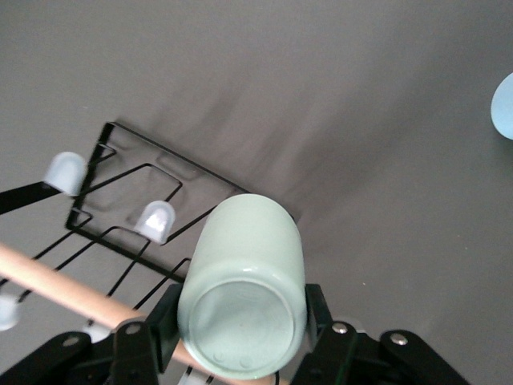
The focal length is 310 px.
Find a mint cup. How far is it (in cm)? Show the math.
Position in the image: (243, 305)
Opposite edges: (183, 286), (303, 286)
Size in pixels = 303 - 183 = 120 px
Physical size ≈ 5.0 cm
Distance = focal length * physical size / size in pixels = 310 * 5.0 / 120 = 12.9 cm
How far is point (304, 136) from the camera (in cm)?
33.4
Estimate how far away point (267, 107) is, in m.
0.327
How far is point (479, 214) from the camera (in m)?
0.356
